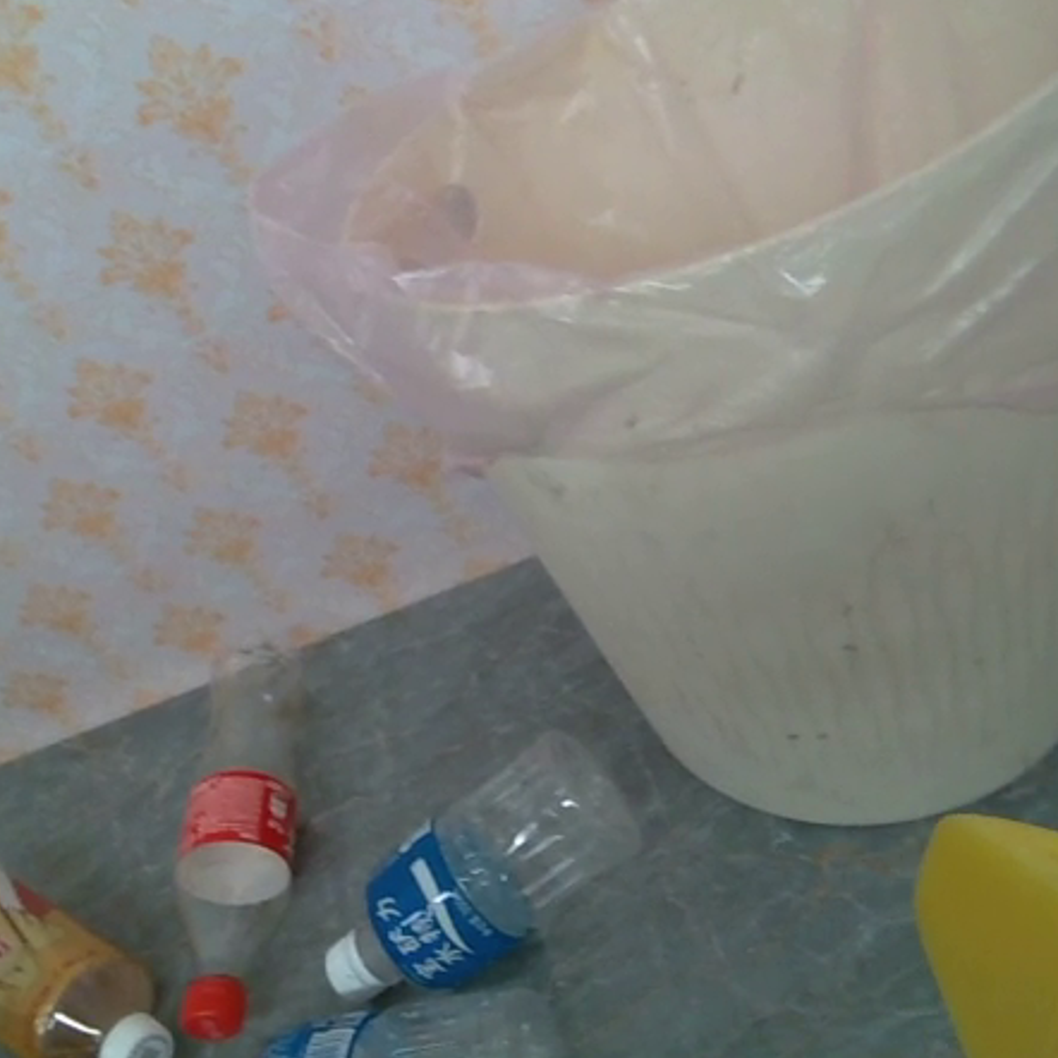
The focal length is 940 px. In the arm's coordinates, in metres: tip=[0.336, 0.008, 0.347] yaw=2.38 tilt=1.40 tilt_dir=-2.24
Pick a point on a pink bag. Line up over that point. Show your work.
Pink bag: at (752, 302)
Going straight down, the gripper lands: below the image
Offset right in the image ~ 0.060 m
Offset up in the image ~ 0.155 m
Image right, in the arm's axes = (cos(yaw), sin(yaw)) = (cos(2.38), sin(2.38)) = (-0.724, 0.690)
Image up, in the arm's axes = (-sin(yaw), cos(yaw)) = (-0.690, -0.724)
Move = offset right * image right + offset up * image up = 0.060 * (-0.724, 0.690) + 0.155 * (-0.690, -0.724) = (-0.150, -0.071) m
Target = tip + move = (0.336, 0.008) + (-0.150, -0.071) = (0.186, -0.063) m
Distance to move = sqrt((-0.150)**2 + (-0.071)**2) = 0.166 m
Lined up already (within 0.02 m)? 0.166 >= 0.02, so no
